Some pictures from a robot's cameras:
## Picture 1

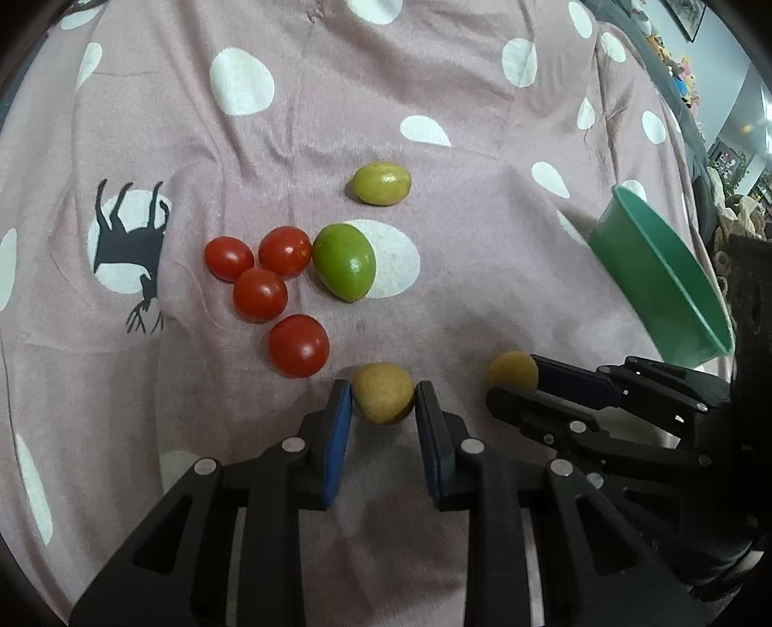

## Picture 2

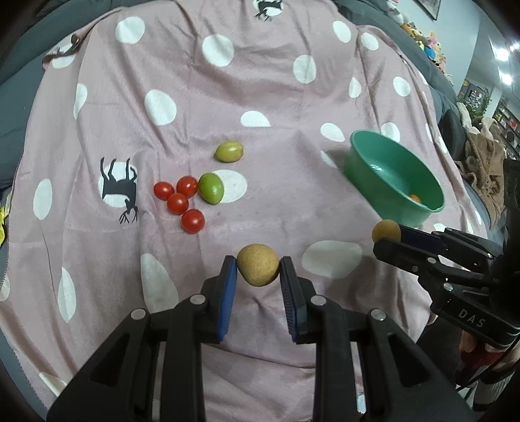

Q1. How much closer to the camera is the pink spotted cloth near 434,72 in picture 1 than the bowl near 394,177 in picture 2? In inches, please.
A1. 5.1

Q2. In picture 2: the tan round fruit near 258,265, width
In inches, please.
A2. 1.0

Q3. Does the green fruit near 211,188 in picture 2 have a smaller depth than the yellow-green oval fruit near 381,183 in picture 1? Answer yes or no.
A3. no

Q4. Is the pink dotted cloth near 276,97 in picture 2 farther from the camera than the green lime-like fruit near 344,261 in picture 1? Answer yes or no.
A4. yes

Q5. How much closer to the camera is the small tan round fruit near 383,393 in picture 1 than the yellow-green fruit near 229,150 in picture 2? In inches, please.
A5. 7.8

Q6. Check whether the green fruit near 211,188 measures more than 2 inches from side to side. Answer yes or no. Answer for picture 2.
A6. no

